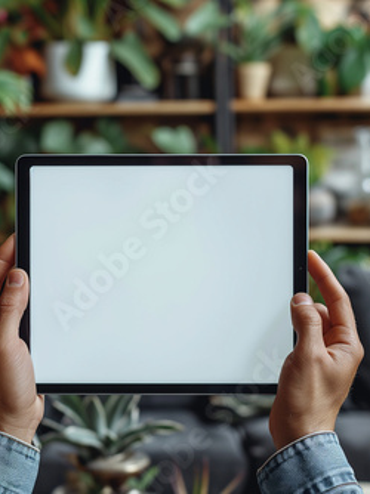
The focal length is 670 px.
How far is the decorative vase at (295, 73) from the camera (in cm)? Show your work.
Edge pixels: (292, 45), (292, 96)
Actual size ≈ 20.3 cm
Size in pixels = 96 − 45 = 51 px
Depth = focal length × actual size / size in pixels = 670 × 20.3 / 51 = 266.7 cm
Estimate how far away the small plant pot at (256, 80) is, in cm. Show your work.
Edge pixels: (254, 61), (254, 100)
Actual size ≈ 15.3 cm
Size in pixels = 100 − 61 = 39 px
Depth = focal length × actual size / size in pixels = 670 × 15.3 / 39 = 262.8 cm
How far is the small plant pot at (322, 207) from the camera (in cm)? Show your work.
Edge pixels: (322, 185), (322, 224)
Actual size ≈ 15.1 cm
Size in pixels = 224 − 185 = 39 px
Depth = focal length × actual size / size in pixels = 670 × 15.1 / 39 = 259.4 cm
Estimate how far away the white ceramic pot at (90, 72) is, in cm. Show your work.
Edge pixels: (42, 81), (116, 81)
Actual size ≈ 27.9 cm
Size in pixels = 116 − 42 = 74 px
Depth = focal length × actual size / size in pixels = 670 × 27.9 / 74 = 252.6 cm
